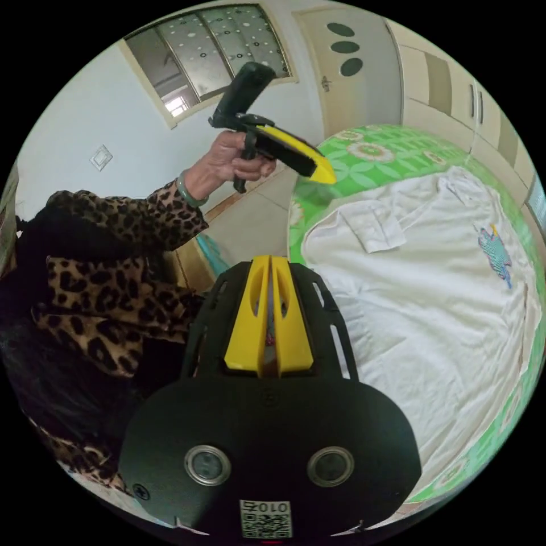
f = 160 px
Prompt: Work out how far the spot at [161, 166] is from the camera's viewpoint. I need it in millimeters. Tell me briefly.
Response: About 796 mm.

Prompt: Find the real distance, not the image one, between the spot at [161, 166] and the spot at [251, 326]. I need it in millimeters. Answer in a sentence.
Response: They're about 1348 mm apart.

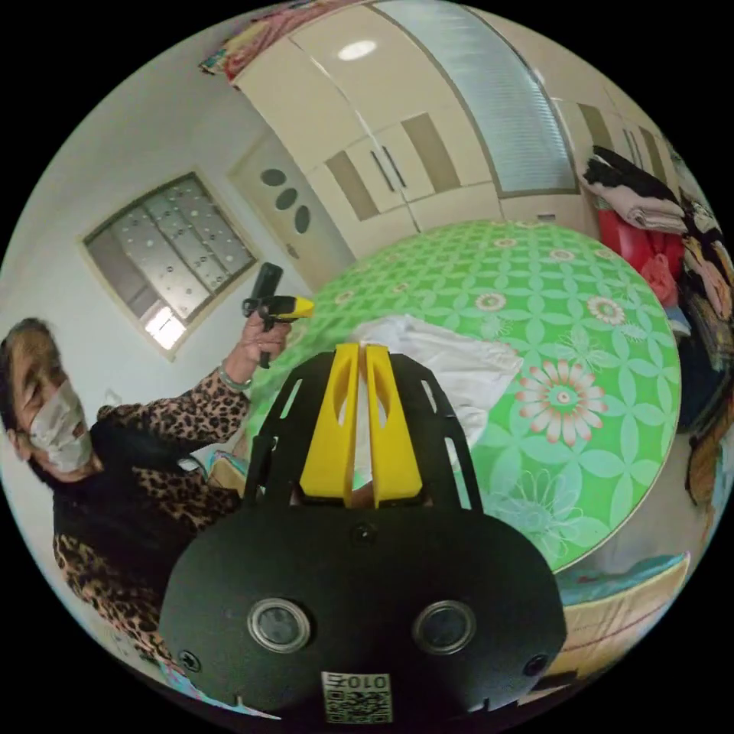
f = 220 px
Prompt: Work out how far the spot at [336, 321] is from the camera's viewpoint. I need it in millimeters. Tell me briefly.
Response: About 547 mm.

Prompt: Find the real distance, not the image one, between the spot at [487, 344] and the spot at [540, 290]. I need it in millimeters. Answer in a sentence.
Response: They're about 169 mm apart.

